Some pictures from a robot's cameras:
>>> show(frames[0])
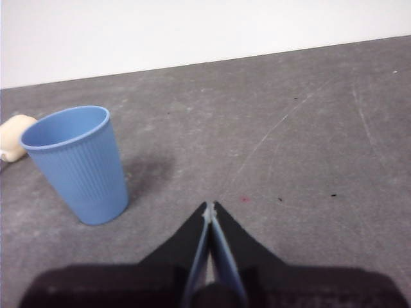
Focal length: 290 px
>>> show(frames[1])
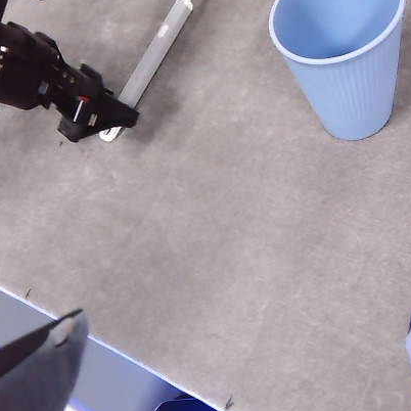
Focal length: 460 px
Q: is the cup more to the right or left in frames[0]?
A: left
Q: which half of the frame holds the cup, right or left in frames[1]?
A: right
